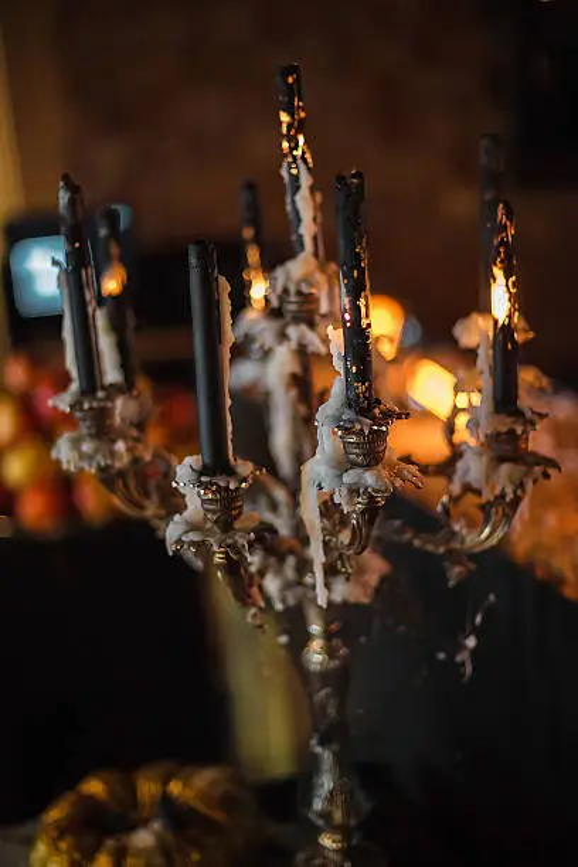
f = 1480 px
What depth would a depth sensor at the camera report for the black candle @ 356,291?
1.16 m.
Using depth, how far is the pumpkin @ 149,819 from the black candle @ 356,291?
0.60 m.
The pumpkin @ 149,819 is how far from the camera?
1.45 m.
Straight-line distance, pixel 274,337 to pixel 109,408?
0.17 m.
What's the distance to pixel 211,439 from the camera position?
1.22 m.
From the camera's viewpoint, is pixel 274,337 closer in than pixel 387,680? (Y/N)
Y.
